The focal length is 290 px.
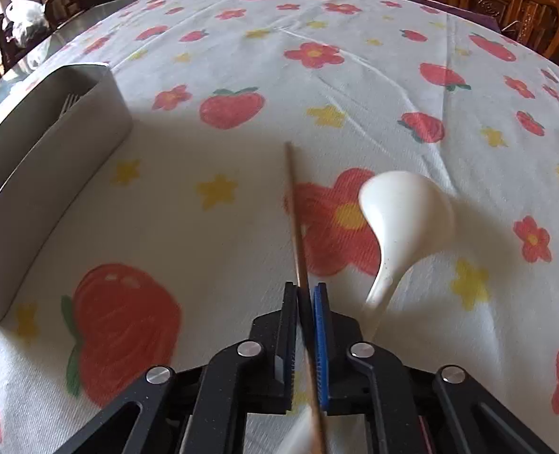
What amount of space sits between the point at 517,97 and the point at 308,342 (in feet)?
1.039

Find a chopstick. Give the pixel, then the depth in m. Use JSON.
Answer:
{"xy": [295, 209], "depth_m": 0.155}

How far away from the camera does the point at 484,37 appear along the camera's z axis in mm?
293

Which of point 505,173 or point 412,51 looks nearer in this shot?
point 505,173

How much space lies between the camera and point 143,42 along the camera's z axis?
306mm

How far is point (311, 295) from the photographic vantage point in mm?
131

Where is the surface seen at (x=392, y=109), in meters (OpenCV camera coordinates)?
(0.083, -0.088, 0.194)

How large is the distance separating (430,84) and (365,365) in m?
0.244

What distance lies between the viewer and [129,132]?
201 millimetres

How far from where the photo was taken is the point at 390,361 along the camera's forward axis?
71 mm

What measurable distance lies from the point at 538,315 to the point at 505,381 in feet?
0.147

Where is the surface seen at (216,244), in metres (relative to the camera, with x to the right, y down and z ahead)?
(-0.032, 0.009, 0.148)

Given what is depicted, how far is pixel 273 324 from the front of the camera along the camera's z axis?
9.5 centimetres

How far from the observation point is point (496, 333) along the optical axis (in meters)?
0.110

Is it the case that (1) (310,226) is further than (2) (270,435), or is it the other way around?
(1) (310,226)

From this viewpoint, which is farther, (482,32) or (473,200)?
(482,32)

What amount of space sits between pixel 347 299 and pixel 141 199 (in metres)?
0.133

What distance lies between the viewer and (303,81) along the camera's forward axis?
0.710ft
